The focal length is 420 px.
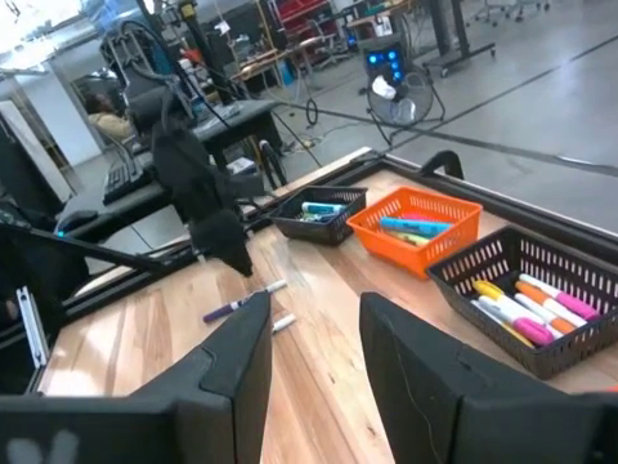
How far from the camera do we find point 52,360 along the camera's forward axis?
67.8cm

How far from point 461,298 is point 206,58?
1469 mm

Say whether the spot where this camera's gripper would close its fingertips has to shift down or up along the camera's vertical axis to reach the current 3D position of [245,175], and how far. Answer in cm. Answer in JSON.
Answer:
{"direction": "up", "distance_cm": 9.6}

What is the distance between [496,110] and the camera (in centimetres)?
328.6

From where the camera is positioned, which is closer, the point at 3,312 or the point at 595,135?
the point at 3,312

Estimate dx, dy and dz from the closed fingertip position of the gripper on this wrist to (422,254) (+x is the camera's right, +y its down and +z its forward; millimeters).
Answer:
(130, 7, 388)

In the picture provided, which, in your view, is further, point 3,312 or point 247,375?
point 3,312

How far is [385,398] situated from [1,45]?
16.399ft

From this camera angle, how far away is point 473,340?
421 millimetres

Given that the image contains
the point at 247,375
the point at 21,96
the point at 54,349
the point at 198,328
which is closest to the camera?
the point at 247,375

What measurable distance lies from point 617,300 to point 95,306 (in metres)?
0.796

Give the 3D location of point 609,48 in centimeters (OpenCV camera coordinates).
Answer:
(240.5, -147.5, 353.8)

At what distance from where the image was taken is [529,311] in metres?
0.409

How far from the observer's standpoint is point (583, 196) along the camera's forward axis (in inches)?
79.14

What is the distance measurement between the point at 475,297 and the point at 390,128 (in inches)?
132.90

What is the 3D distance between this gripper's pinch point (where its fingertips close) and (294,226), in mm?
602

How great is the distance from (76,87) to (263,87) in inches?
77.16

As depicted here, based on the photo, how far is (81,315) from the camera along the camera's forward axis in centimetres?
77.8

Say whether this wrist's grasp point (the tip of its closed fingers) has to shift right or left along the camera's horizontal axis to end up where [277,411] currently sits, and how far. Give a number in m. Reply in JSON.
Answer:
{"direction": "left", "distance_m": 0.035}

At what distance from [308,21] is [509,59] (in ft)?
6.809

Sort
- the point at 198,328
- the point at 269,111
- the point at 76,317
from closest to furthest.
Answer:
the point at 198,328
the point at 76,317
the point at 269,111

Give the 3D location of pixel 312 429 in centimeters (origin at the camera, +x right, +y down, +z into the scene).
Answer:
(0.2, 18.7, 39.4)

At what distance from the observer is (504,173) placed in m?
2.455

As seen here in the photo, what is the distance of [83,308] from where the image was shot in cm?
77.6

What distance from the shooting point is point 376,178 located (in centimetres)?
85.4

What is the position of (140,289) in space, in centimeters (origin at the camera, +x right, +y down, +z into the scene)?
(-33.1, 11.3, 79.5)
